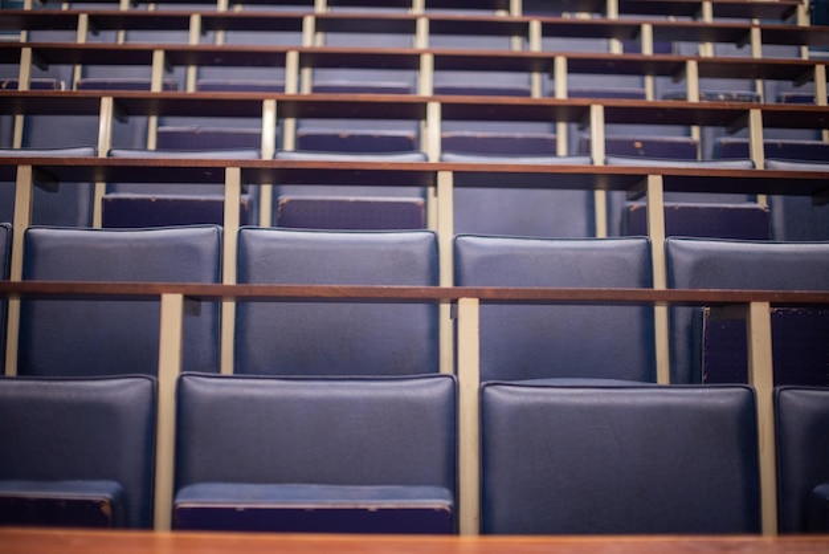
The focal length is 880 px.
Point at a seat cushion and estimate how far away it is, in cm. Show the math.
Position in the image: (314, 509)
Opposite edges: (174, 506), (452, 509)
Size in the image = sqrt((452 - 174)^2 + (509 - 506)^2) = 278 px
True size: about 48.0 cm
Distance = focal length * true size / size in the image = 880 * 48.0 / 278 = 151.9 cm
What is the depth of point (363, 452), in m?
1.619
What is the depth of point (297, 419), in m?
1.621
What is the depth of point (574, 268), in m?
2.117
